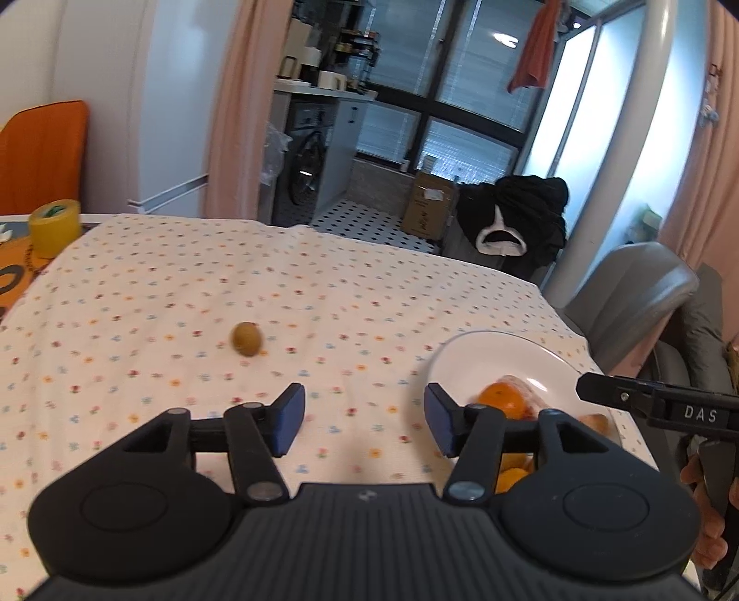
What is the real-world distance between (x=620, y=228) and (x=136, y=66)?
5.328 ft

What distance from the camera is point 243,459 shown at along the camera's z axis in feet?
0.229

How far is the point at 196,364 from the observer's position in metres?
0.248

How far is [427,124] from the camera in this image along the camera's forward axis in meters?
2.394

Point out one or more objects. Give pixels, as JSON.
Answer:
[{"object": "yellow tape roll", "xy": [53, 227]}]

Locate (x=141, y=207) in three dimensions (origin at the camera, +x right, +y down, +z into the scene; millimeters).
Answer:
(-611, -277, 759)

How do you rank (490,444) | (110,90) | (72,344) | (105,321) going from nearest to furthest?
(490,444), (72,344), (105,321), (110,90)

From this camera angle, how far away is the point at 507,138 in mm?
2259

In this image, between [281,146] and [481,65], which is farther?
[481,65]

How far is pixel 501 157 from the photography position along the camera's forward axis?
239.7 centimetres

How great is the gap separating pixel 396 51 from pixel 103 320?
9.280 feet

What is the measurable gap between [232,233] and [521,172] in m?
2.440

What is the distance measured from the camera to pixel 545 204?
106.4 cm

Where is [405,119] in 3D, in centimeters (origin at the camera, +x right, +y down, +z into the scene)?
(30.6, -150.9, 242.6)

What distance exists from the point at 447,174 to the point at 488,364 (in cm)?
259.7

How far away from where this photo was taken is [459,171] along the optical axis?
255.7 centimetres

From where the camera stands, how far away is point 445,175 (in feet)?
8.487

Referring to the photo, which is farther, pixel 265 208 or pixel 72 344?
pixel 265 208
